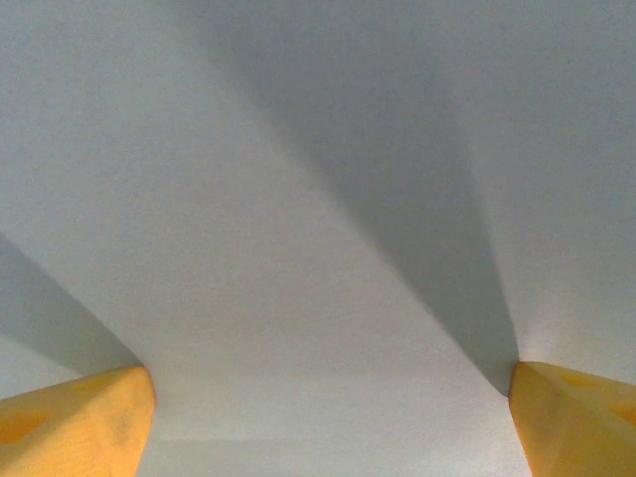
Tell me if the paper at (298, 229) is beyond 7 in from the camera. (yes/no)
no
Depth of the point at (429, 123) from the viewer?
2.8 in
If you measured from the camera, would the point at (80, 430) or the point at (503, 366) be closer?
the point at (80, 430)
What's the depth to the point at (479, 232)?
3.1 in
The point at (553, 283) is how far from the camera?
3.2 in
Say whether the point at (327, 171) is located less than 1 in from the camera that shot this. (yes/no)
no
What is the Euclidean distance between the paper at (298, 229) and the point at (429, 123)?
1.2 in
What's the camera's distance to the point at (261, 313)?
3.3 in
